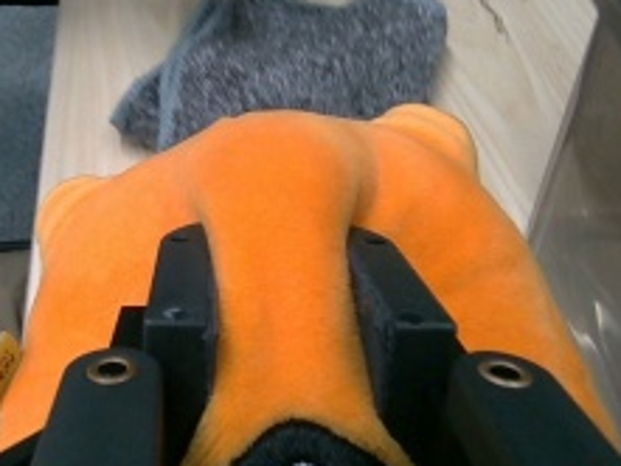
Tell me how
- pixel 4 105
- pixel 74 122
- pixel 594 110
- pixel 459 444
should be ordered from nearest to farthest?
pixel 459 444 < pixel 594 110 < pixel 74 122 < pixel 4 105

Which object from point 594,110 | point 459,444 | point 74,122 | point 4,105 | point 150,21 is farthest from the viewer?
point 4,105

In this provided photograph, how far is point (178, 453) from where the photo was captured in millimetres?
73

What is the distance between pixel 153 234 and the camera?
0.110 m

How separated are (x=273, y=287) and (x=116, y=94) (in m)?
0.281

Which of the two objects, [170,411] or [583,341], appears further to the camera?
[583,341]

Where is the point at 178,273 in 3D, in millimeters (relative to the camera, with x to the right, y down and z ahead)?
(-18, 6, 82)

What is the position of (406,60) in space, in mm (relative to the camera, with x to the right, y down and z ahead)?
(45, -86, 313)

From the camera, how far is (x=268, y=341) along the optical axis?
0.081 metres

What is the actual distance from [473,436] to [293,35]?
28.3 centimetres

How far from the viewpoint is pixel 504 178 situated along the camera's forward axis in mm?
302

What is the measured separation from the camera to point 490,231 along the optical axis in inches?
4.42

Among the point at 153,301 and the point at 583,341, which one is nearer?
the point at 153,301

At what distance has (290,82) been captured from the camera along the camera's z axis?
10.57 inches

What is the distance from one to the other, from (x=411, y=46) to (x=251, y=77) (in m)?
0.091

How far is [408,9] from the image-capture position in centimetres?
32.6

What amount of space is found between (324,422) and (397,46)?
271 mm

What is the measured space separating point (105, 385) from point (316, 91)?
220 millimetres

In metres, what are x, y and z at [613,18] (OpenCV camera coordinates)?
(0.075, -0.054, 0.166)

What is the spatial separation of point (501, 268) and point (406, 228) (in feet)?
0.055

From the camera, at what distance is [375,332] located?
0.264 ft

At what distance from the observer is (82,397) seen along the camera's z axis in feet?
0.201

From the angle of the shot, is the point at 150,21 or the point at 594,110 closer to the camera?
the point at 594,110
